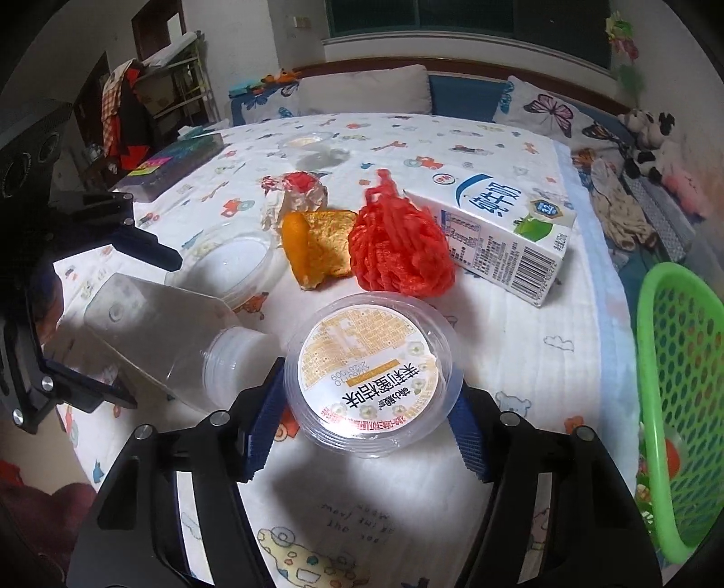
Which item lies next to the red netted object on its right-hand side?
A white carton with blue and green printing lies to the right of the red netted object.
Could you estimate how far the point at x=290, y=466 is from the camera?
It's roughly 4.1 inches from the lens.
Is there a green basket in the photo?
Yes, a green basket is visible at the right side of the photo.
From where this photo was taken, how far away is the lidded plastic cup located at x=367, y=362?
Close to 4.0 inches.
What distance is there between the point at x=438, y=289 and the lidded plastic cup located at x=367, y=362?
About 2.0 inches, straight-line.
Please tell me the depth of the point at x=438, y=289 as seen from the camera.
Its depth is about 5.0 inches.
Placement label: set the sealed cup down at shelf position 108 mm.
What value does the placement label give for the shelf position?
108 mm
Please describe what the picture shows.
The picture shows a gripper holding a sealed plastic cup above a table with a patterned white cloth, on which a carton, a translucent bottle, a red netted object and a piece of orange peel are lying.
